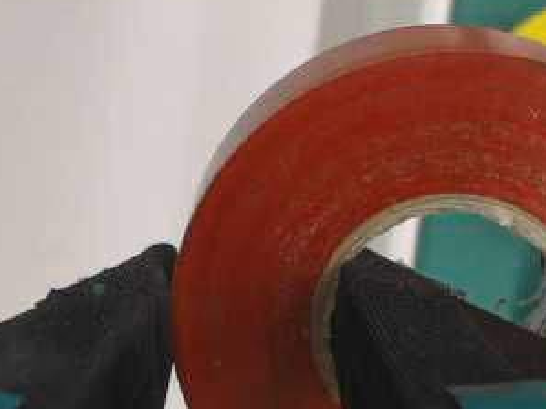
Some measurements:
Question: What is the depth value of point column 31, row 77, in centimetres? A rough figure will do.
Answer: The camera is separated from point column 31, row 77 by 42 cm.

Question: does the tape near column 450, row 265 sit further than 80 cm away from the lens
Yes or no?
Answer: No

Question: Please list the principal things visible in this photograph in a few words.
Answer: A red roll of tape, two dark gripper fingers, and white, teal and yellow areas behind.

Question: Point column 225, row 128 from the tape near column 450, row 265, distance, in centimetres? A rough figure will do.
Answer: The direct distance between point column 225, row 128 and the tape near column 450, row 265 works out to 9 cm.

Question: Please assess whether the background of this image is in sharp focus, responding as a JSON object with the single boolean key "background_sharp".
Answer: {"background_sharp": false}

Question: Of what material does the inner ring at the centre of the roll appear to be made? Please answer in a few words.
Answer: Cardboard, by its appearance.

